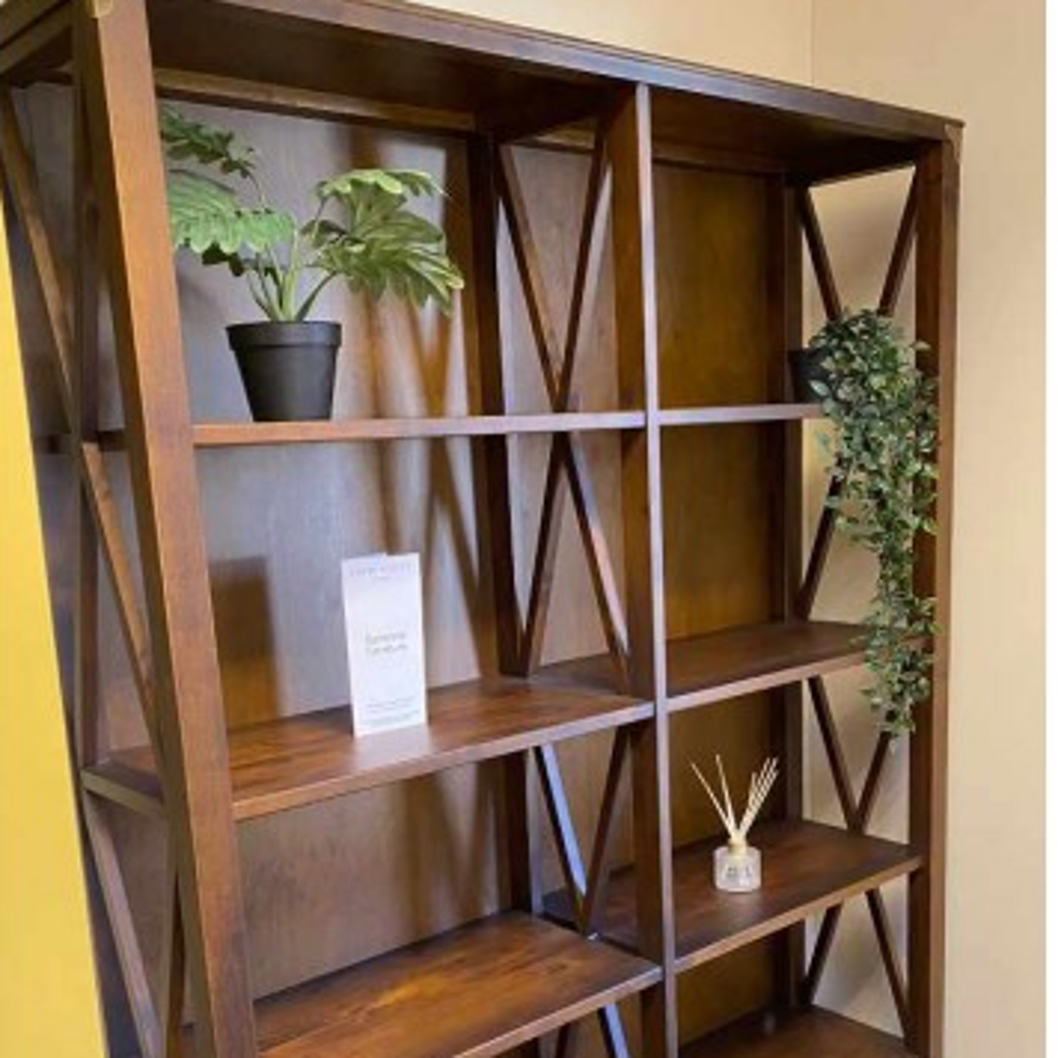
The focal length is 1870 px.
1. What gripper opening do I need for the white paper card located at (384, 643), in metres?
Just about 0.090 metres.
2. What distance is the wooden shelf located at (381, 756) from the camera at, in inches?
Estimated at 85.2 inches.
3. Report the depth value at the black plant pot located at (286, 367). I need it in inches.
Close to 82.0 inches.
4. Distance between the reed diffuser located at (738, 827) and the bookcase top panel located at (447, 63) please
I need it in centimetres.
Roughly 122.0 centimetres.
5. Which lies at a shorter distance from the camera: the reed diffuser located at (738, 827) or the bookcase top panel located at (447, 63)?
The nearer one is the bookcase top panel.
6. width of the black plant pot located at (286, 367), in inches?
About 5.2 inches across.
